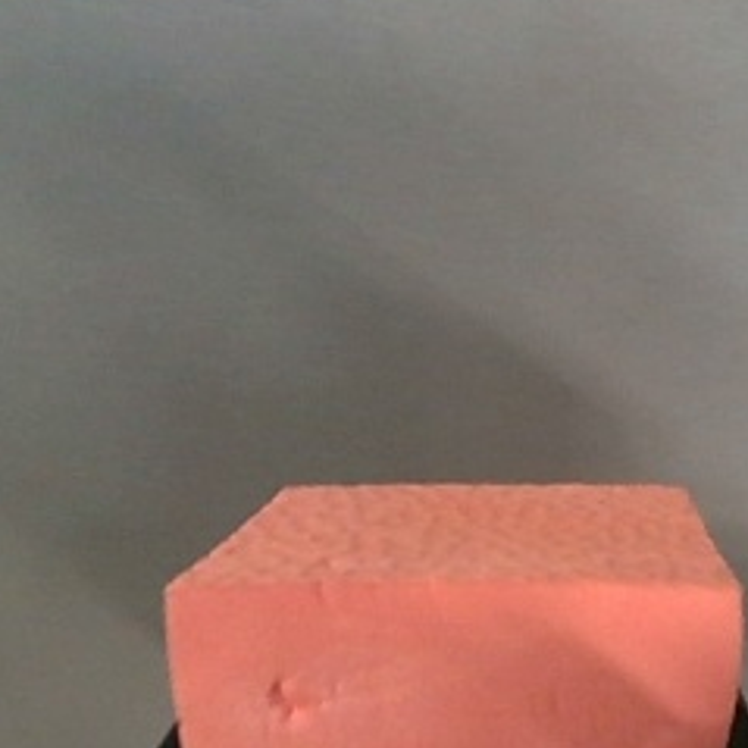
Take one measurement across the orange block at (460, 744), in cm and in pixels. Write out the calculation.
True span: about 5.5 cm
Edges: (183, 744), (724, 744)
Span in pixels = 724 - 183 = 541 px
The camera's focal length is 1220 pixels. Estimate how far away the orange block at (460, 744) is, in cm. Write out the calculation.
Depth = focal length * true span / span in pixels = 1220 * 5.5 / 541 = 12.4 cm
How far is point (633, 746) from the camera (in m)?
0.119
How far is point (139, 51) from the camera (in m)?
0.227
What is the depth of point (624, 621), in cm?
11.9
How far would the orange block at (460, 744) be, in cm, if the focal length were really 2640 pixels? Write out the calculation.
Depth = focal length * true span / span in pixels = 2640 * 5.5 / 541 = 26.8 cm
